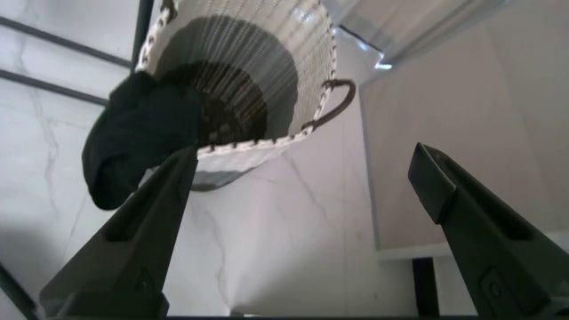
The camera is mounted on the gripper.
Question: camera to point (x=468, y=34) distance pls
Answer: approximately 102.8 cm

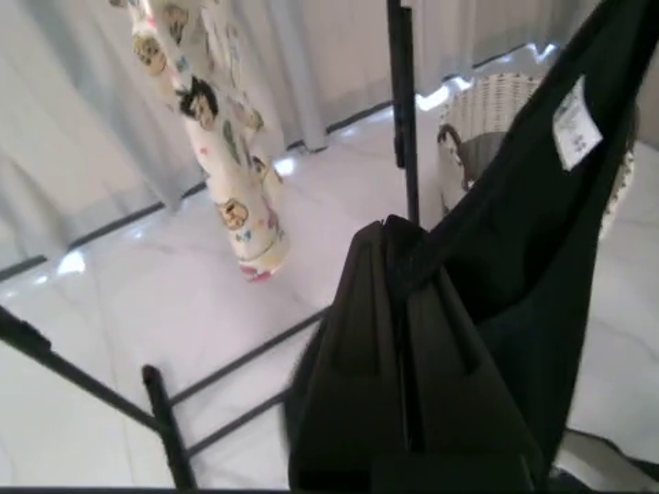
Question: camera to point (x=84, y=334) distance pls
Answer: approximately 128.8 cm

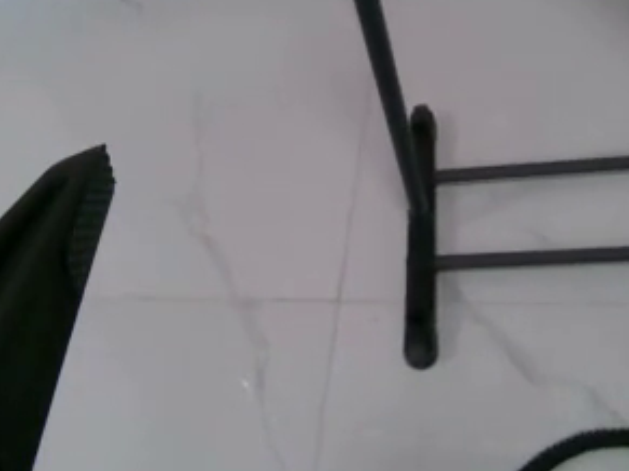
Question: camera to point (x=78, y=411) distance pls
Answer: approximately 94.0 cm

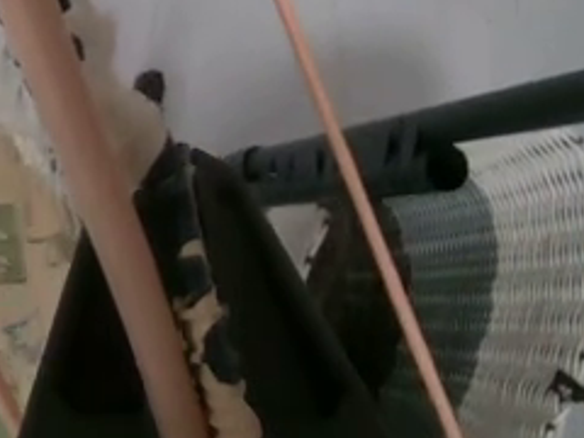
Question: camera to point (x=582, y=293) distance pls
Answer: approximately 83.9 cm

